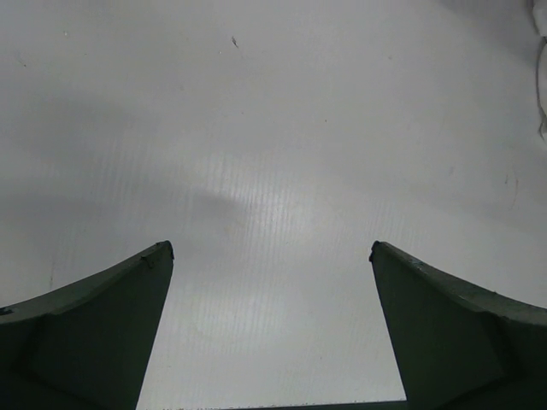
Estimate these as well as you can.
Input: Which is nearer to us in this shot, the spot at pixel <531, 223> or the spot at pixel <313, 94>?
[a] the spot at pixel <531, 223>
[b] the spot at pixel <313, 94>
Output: b
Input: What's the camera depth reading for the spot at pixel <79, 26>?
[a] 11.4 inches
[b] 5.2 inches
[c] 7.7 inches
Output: c
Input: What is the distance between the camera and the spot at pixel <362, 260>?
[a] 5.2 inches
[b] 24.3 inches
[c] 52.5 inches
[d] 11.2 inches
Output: d
